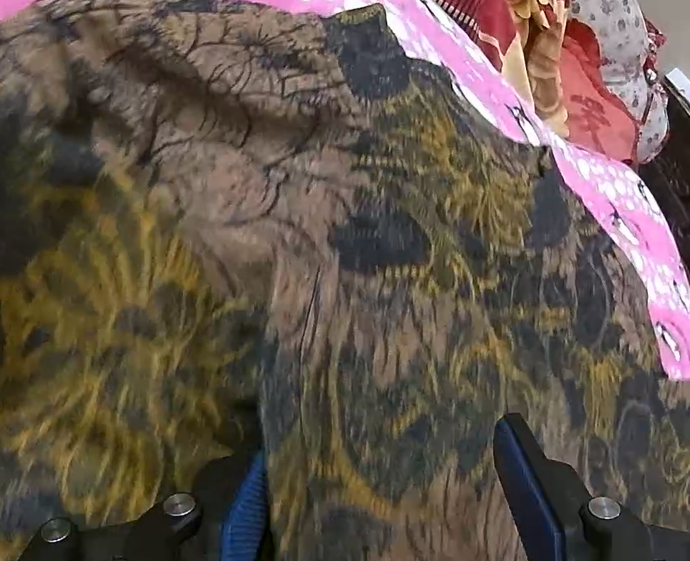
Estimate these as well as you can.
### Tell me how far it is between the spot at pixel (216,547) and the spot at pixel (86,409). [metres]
approximately 0.048 metres

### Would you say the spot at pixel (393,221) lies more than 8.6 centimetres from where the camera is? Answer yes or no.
yes

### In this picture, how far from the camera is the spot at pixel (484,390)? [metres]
approximately 0.147 metres

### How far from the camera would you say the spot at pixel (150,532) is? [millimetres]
approximately 65 millimetres

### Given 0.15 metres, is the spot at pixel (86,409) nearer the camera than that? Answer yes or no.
yes

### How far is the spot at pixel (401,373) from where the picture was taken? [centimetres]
approximately 13.6 centimetres

